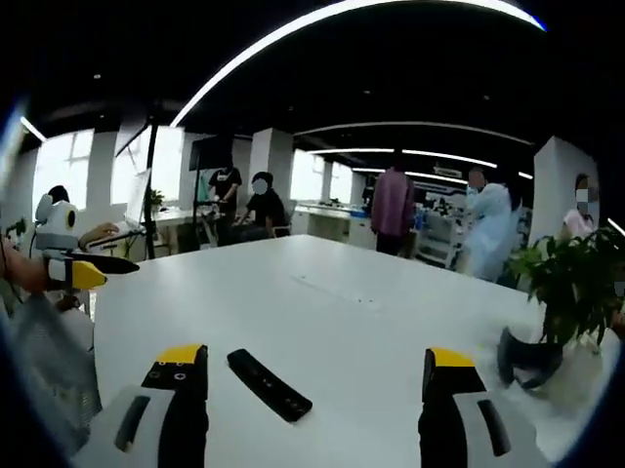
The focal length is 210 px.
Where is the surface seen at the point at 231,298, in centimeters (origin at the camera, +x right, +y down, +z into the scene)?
(-19.9, 12.2, 46.4)

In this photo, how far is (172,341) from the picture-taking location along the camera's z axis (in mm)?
278

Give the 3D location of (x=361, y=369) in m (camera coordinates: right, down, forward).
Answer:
(0.078, 0.196, 0.289)

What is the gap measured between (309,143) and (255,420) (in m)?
4.500

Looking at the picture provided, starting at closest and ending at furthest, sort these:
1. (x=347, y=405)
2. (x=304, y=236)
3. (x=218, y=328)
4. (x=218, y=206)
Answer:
(x=347, y=405)
(x=218, y=328)
(x=304, y=236)
(x=218, y=206)

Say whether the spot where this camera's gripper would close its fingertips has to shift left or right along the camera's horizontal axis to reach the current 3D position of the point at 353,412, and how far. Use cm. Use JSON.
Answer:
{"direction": "right", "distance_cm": 4.0}

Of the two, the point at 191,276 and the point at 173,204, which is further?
the point at 173,204

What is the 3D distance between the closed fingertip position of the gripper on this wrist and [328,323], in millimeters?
307

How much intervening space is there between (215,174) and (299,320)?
7.346ft

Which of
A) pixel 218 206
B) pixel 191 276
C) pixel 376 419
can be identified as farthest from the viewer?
pixel 218 206

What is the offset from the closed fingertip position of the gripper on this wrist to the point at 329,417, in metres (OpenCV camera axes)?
(0.009, 0.161, 0.070)

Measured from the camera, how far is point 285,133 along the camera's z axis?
10.578 feet

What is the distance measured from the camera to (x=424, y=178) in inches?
167.10

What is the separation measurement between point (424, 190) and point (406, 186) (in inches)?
126.29

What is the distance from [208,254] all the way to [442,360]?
82.5 cm

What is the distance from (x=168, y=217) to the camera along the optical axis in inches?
66.75

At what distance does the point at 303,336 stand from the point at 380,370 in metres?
0.155

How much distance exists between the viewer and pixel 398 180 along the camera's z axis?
166.2 cm

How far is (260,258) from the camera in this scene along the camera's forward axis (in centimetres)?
77.2

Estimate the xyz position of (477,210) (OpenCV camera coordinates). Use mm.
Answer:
(1081, -258, 1035)

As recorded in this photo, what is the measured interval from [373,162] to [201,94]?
12.210ft

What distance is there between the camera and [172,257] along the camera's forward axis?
0.656 m

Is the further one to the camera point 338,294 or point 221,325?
point 338,294

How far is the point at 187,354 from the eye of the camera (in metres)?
0.079

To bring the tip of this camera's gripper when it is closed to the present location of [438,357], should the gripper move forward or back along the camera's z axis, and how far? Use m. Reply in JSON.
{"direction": "back", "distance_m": 0.045}

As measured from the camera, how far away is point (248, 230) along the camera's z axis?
2.051m

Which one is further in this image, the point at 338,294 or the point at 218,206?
the point at 218,206
